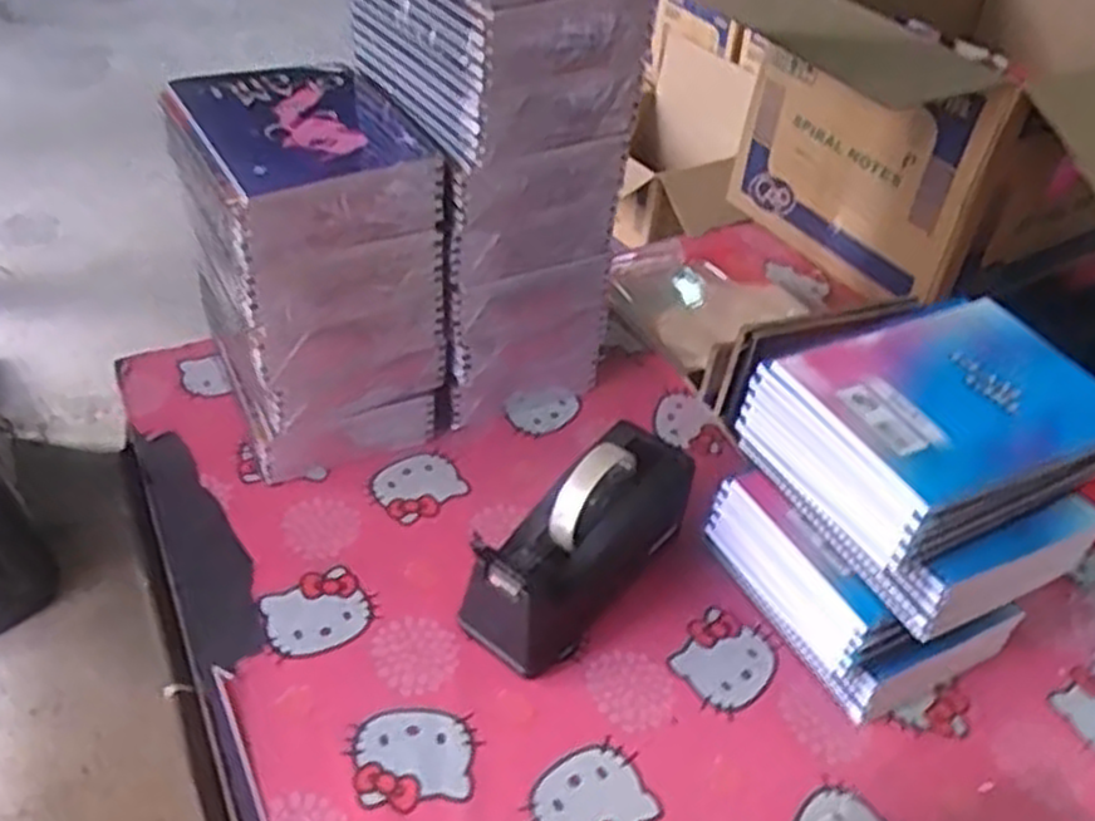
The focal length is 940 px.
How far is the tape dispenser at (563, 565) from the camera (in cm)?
71.6
